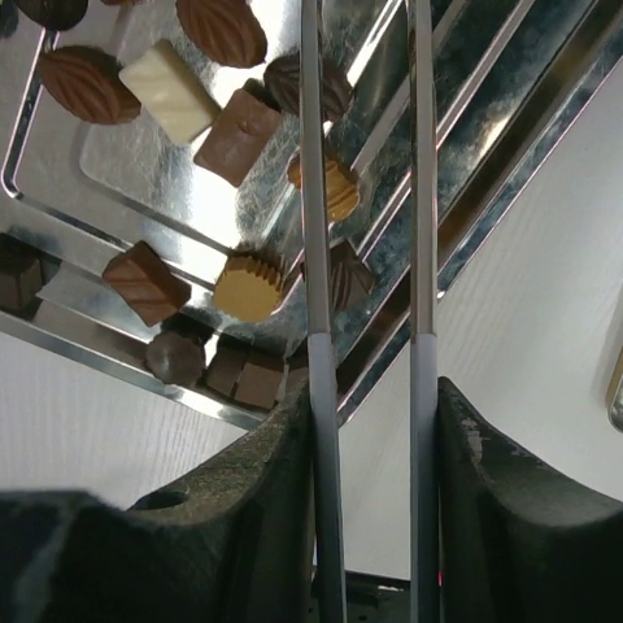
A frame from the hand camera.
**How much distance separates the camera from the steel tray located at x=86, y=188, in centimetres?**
24.4 centimetres or so.

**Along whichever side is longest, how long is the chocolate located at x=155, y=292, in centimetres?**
close to 3.5 centimetres

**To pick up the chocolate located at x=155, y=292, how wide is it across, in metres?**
It's about 0.024 metres across.

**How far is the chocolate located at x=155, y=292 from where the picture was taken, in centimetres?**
Somewhere near 25.4 centimetres.

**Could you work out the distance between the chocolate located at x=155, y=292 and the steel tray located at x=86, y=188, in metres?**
Looks like 0.053 metres.

